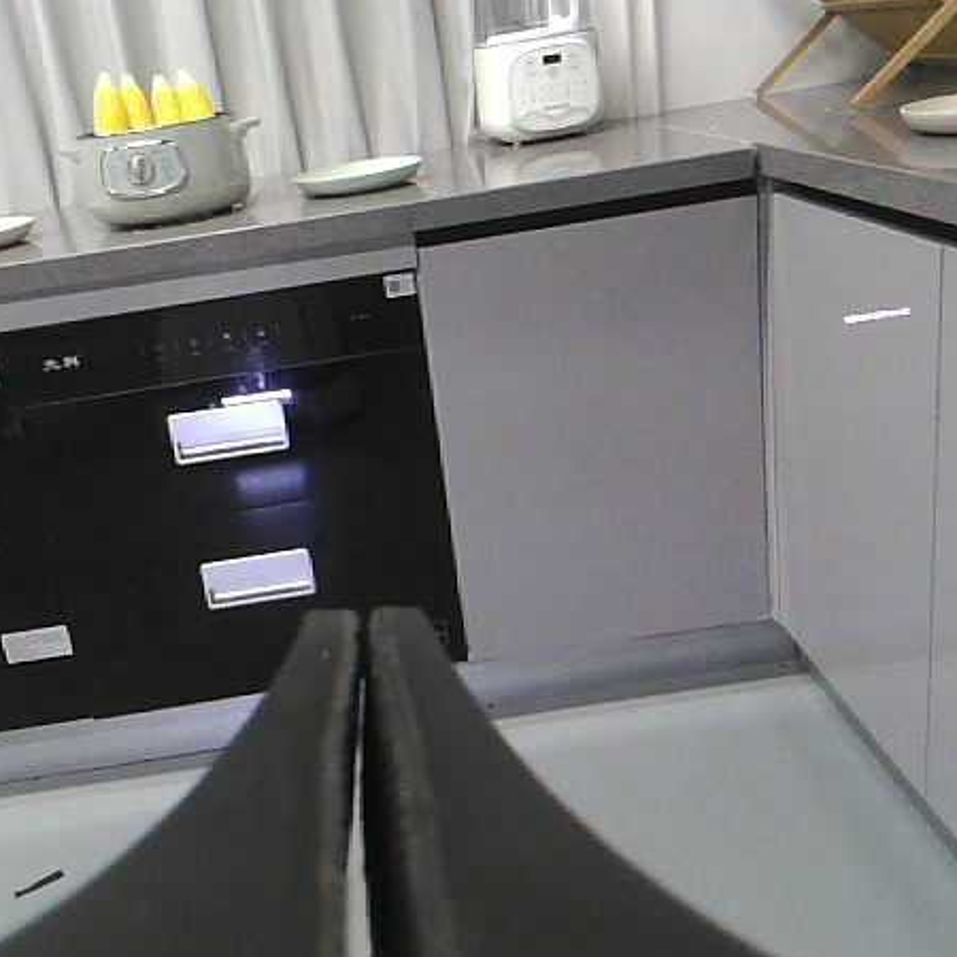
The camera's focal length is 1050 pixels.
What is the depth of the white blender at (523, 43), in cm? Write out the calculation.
True size ≈ 19.6 cm
Edge pixels: (476, 45), (593, 42)
Apparent size = √((593 − 476)² + (45 − 42)²) = 117 px
Distance = focal length × true size / apparent size = 1050 × 19.6 / 117 = 175.9 cm
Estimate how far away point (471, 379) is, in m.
1.492
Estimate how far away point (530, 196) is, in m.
1.394
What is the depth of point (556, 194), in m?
1.394
